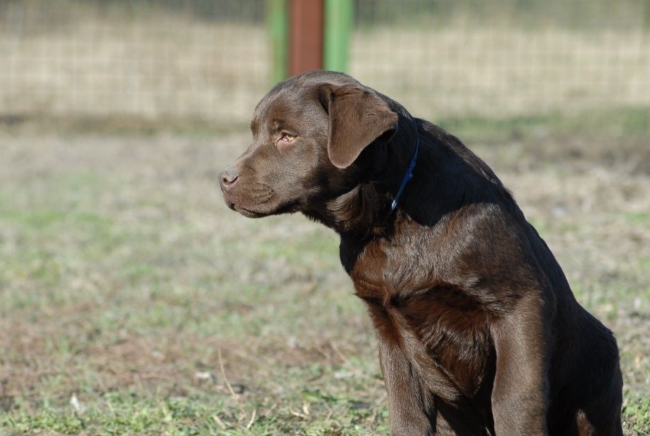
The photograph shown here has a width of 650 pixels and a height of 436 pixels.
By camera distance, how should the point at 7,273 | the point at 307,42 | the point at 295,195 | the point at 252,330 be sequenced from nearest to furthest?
the point at 295,195 → the point at 252,330 → the point at 7,273 → the point at 307,42

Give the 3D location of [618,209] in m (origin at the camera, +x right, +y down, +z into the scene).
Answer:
(2.15, -0.06, 7.07)

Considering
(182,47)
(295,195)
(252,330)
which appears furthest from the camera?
(182,47)

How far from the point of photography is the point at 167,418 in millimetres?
3913

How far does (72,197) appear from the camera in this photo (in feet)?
27.3

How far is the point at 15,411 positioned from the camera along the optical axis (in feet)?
13.5

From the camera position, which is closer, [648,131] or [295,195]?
[295,195]

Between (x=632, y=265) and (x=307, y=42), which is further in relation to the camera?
(x=307, y=42)

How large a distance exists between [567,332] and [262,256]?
3469 mm

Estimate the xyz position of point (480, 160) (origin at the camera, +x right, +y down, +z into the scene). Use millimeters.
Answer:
(534, -197, 3319)

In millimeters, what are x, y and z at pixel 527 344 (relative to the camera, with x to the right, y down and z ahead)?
(617, 385, 2950)

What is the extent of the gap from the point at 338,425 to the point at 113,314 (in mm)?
2078

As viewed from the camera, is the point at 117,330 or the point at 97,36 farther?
the point at 97,36

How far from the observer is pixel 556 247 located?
622 cm

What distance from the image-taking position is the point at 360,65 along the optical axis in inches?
526

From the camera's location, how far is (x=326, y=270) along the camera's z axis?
20.1 feet

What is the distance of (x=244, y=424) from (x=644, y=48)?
401 inches

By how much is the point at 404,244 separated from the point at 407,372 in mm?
472

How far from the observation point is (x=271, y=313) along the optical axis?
5.40 m

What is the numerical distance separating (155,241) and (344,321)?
2.25 metres

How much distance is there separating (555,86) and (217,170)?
507 centimetres

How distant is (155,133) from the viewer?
11.6m

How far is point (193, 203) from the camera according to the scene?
8.02 meters
